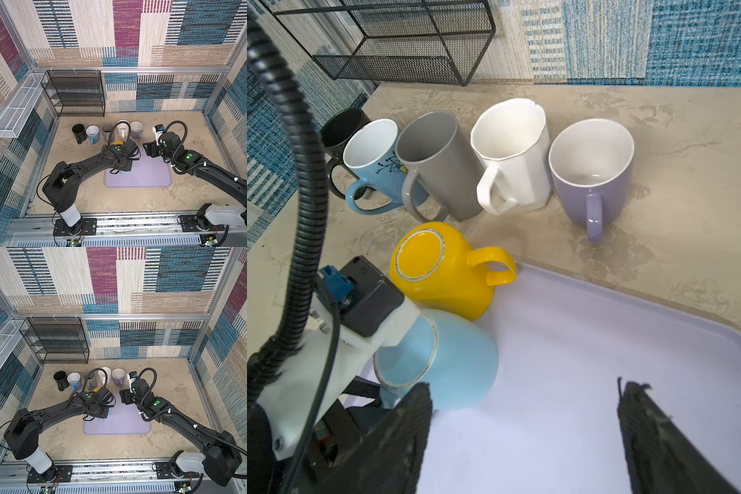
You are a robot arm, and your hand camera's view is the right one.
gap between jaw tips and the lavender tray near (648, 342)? 9 in
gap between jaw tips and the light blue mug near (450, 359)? 6 in
